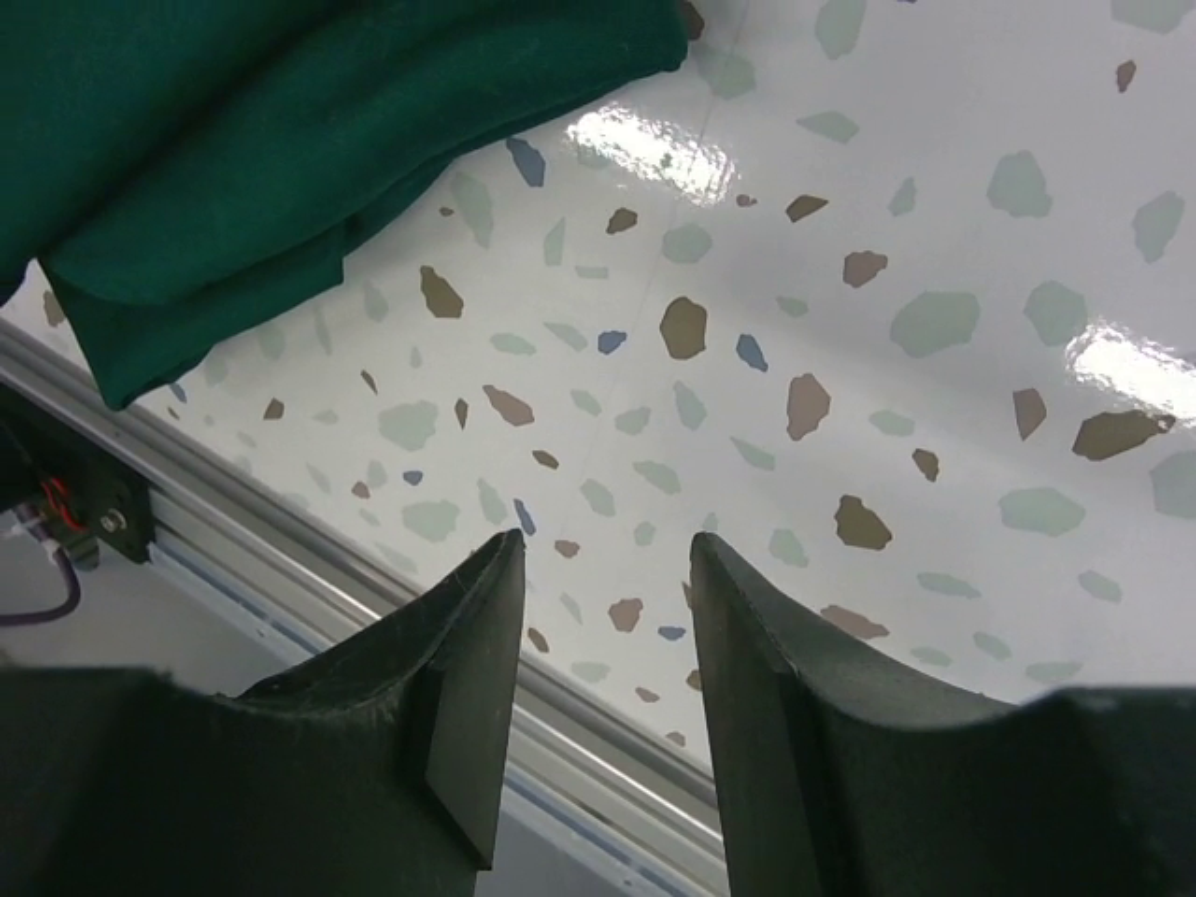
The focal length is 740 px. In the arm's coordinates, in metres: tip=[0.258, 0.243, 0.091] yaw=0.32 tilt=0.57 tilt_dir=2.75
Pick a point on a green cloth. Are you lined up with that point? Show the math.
Green cloth: pixel (206, 150)
Spot straight below the gripper: (733, 396)
Error right in the picture ≈ -0.123 m
Error up in the picture ≈ 0.067 m
Picture right, in the arm's axes = (cos(yaw), sin(yaw)) = (cos(0.32), sin(0.32)) = (0.949, 0.315)
Picture up, in the arm's axes = (-sin(yaw), cos(yaw)) = (-0.315, 0.949)
Move = error right × picture right + error up × picture up = -0.123 × (0.949, 0.315) + 0.067 × (-0.315, 0.949) = (-0.138, 0.025) m
Goal = tip + move = (0.258, 0.243) + (-0.138, 0.025) = (0.120, 0.268) m
Length of the move = √((-0.138)² + 0.025²) = 0.140 m
Lined up (within 0.02 m)? 0.140 ≥ 0.02, so no
